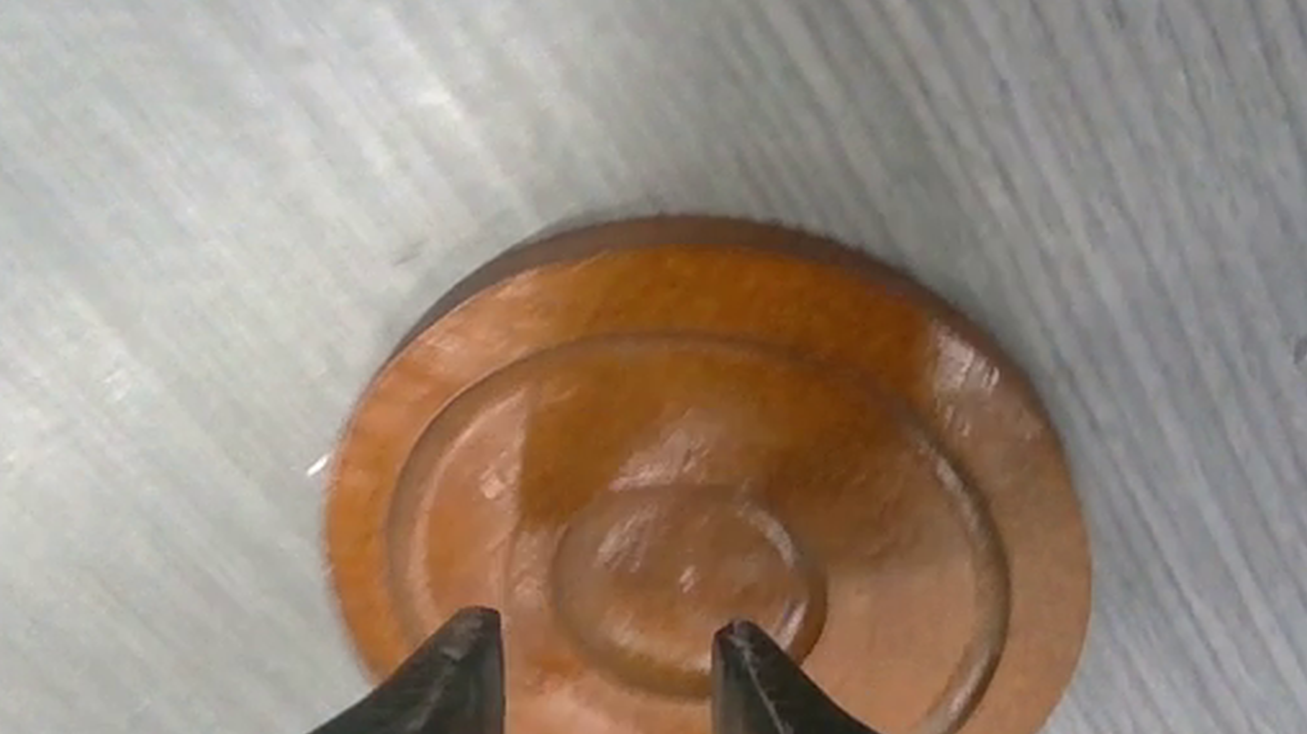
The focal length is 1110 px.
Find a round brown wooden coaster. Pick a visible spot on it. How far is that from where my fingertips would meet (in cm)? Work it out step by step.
Where the fingertips would meet: pixel (603, 639), depth ~ 14.9 cm
Round brown wooden coaster: pixel (697, 432), depth ~ 14.7 cm
Ahead = object depth - fingertip depth = 14.7 - 14.9 = -0.2 cm
Right of the fingertips ~ 1.2 cm
Down from the fingertips ~ -2.7 cm
Distance = sqrt(ahead**2 + right**2 + down**2) = sqrt((-0.2)**2 + 1.2**2 + (-2.7)**2) = 3.0 cm
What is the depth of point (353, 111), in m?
0.138
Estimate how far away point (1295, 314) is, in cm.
13.4
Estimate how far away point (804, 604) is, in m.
0.161
